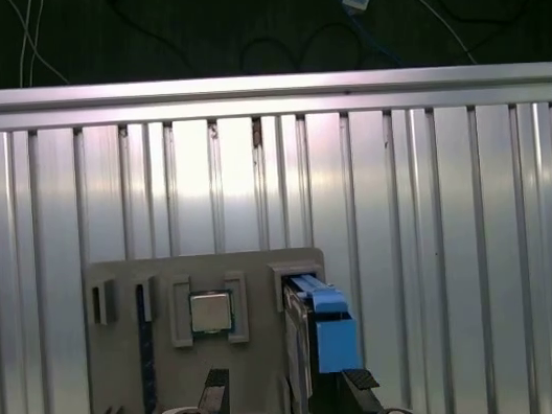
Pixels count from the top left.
depth reading for the chip seen at x=208, y=312 (centimeters):
34.2
depth reading for the blue side rails seen at x=335, y=331 (centimeters):
21.1
depth reading for pixel x=282, y=292 (centimeters):
32.8
depth reading for pixel x=178, y=273 (centimeters):
35.4
depth reading for pixel x=400, y=234 (centimeters):
38.3
